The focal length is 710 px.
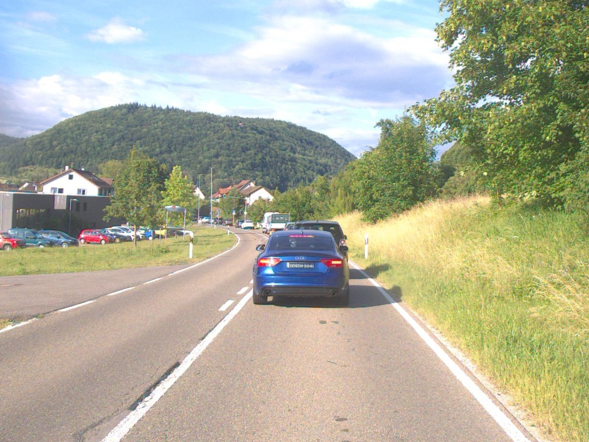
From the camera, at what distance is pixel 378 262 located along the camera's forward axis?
25.3 meters

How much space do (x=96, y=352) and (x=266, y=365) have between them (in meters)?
2.04

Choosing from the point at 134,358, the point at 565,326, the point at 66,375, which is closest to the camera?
the point at 66,375

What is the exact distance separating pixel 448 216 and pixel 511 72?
18028mm

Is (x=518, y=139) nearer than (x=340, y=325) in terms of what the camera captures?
No

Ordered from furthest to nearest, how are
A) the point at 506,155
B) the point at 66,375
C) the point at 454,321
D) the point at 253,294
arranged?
the point at 506,155 → the point at 253,294 → the point at 454,321 → the point at 66,375

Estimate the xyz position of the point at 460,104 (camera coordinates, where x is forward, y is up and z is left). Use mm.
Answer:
(21134, 3336, -4977)

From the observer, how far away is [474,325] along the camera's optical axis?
30.2ft

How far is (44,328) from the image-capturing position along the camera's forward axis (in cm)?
1026

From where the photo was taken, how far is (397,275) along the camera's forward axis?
19614 millimetres

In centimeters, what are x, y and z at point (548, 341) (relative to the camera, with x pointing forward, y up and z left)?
(814, -133, -295)

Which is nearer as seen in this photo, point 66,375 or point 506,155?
point 66,375

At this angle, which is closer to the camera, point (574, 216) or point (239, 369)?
point (239, 369)

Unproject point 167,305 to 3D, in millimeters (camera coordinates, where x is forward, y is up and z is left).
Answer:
(13181, -1467, 2318)

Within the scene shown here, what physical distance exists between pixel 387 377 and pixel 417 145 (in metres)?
45.4

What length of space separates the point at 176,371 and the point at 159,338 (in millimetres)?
2133

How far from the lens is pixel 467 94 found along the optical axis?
21.9m

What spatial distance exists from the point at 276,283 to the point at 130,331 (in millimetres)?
3296

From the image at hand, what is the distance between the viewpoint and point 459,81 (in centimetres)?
2067

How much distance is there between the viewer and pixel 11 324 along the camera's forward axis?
1150 cm

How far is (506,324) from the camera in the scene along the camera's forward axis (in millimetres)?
9613

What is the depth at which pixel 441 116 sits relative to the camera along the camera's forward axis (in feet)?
70.7

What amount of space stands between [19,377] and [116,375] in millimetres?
879
